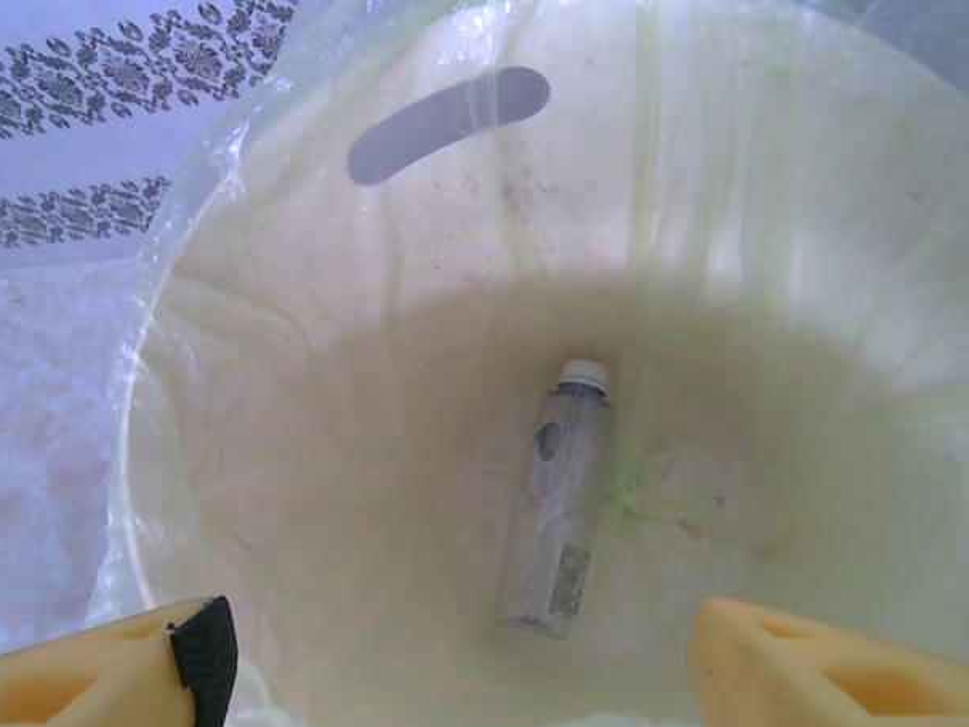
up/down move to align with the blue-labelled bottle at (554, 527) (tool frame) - 18.8 cm down
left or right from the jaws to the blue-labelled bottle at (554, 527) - Right
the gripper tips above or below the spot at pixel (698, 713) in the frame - Above
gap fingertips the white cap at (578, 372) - 36.1 cm
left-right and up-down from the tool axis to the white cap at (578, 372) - 8.6 cm right, 10.7 cm down
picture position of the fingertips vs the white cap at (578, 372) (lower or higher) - Lower
